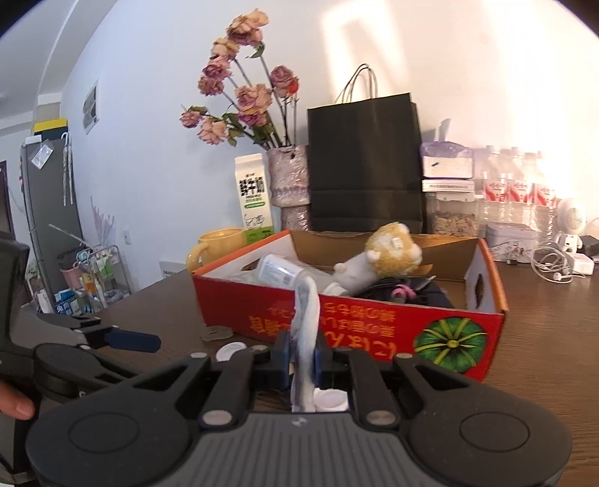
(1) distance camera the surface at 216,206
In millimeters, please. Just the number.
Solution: 977
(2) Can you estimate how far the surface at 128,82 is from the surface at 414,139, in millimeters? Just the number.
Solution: 1537
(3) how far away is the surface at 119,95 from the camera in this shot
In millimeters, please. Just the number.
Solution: 1135
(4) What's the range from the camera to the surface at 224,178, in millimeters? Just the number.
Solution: 911
